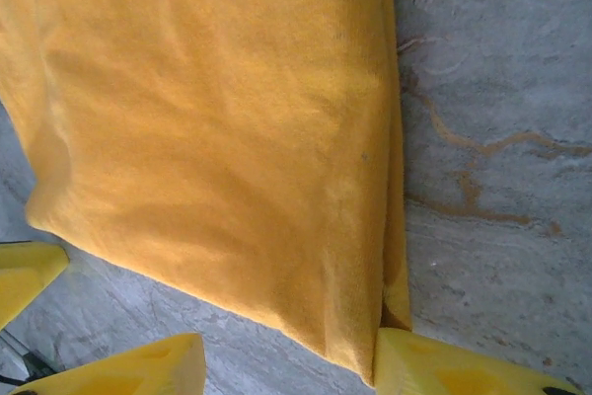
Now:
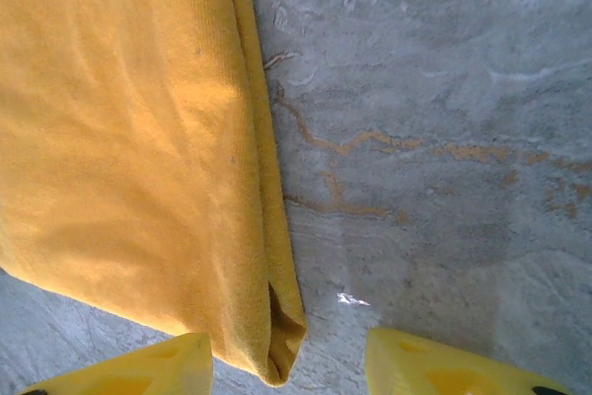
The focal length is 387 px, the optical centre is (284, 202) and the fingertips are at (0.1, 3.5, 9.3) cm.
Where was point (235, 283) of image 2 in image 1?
[348, 284]
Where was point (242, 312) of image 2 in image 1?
[352, 314]
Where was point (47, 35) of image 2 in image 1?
[132, 5]
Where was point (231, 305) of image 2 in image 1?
[339, 305]
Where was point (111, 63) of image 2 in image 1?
[205, 39]
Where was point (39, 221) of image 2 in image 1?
[116, 199]
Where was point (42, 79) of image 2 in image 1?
[125, 53]
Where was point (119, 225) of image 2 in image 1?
[206, 209]
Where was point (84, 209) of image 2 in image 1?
[166, 191]
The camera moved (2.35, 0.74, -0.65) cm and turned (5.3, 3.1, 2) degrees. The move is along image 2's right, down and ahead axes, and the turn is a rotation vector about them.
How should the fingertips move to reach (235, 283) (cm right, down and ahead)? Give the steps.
In image 1: (348, 284)
Lens distortion: small
Without the rotation = (348, 284) rotated by (-5.3, -3.1, -2) degrees = (331, 319)
Shift in x = 331 - 235 = 96 px
Pixels from centre = 331 - 284 = 47 px
Depth = (focal length * move right - pixels from centre * move ahead) / shift = (387 * 2.35 - 47 * (-0.65)) / 96 = (909.45 - (-30.55)) / 96 = 940 / 96 = 9.8 cm
Right of the camera = (x - centre x) * depth / focal length = (235 - 284) * 9.8 / 387 = -1.2 cm
Down from the camera = (y - centre y) * depth / focal length = (283 - 202) * 9.8 / 387 = 2.1 cm
Offset = (right, down, depth) - fingertips = (-1.2, 2.1, 9.8) - (0.1, 3.5, 9.3) = (-1.3, -1.4, 0.5) cm
Between the fingers? maybe
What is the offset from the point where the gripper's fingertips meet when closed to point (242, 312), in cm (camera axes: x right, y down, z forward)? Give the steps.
In image 1: (352, 314)
Lens distortion: small
Without the rotation = (352, 314) rotated by (-5.3, -3.1, -2) degrees = (337, 351)
Shift in x = 337 - 242 = 95 px
Pixels from centre = 337 - 284 = 53 px
Depth = (focal length * move right - pixels from centre * move ahead) / shift = (387 * 2.35 - 53 * (-0.65)) / 95 = (909.45 - (-34.45)) / 95 = 943.9 / 95 = 9.9 cm
Right of the camera = (x - centre x) * depth / focal length = (242 - 284) * 9.9 / 387 = -1.1 cm
Down from the camera = (y - centre y) * depth / focal length = (312 - 202) * 9.9 / 387 = 2.8 cm
Offset = (right, down, depth) - fingertips = (-1.1, 2.8, 9.9) - (0.1, 3.5, 9.3) = (-1.2, -0.7, 0.6) cm
Between the fingers? maybe
